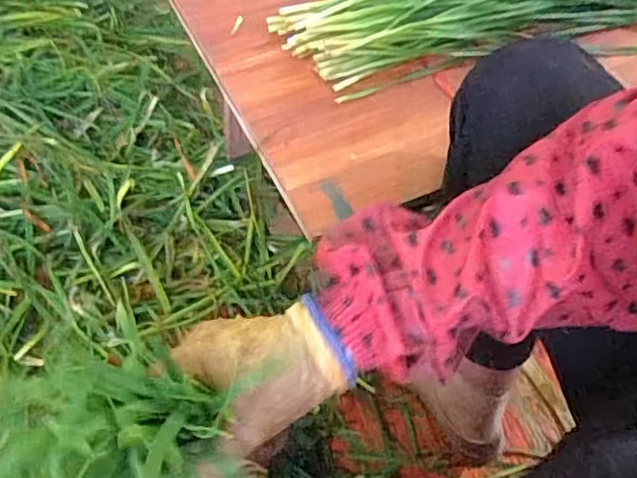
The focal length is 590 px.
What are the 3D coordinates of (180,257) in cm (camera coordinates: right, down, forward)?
(-18.5, 2.5, 77.5)

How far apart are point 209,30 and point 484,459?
567 millimetres

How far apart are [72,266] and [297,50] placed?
1.282ft

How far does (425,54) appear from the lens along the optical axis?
1.954 ft

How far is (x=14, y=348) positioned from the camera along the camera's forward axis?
66.8 centimetres

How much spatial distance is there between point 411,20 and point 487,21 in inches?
3.39

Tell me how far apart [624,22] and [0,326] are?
78.0cm

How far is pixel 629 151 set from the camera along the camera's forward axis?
0.986 ft

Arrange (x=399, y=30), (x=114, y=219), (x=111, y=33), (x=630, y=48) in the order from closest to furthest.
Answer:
1. (x=399, y=30)
2. (x=630, y=48)
3. (x=114, y=219)
4. (x=111, y=33)

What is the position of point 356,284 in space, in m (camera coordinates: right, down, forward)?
(0.021, 0.026, 0.335)

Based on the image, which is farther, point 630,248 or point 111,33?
point 111,33

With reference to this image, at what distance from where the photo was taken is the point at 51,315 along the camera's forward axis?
683 millimetres

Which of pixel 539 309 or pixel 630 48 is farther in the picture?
pixel 630 48

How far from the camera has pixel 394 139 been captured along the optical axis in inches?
22.30

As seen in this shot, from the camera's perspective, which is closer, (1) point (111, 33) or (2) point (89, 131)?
(2) point (89, 131)

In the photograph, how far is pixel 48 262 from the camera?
2.356 ft

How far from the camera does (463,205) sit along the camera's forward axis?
1.204 ft

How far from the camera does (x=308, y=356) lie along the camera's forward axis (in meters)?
0.33

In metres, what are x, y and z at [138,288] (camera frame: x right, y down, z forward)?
(-0.230, 0.063, 0.735)

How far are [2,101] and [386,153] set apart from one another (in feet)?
1.58

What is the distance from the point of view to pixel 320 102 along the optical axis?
57.5 cm

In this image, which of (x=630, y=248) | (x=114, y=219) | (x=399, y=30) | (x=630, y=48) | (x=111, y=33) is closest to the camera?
(x=630, y=248)

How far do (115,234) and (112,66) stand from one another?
23.8 cm
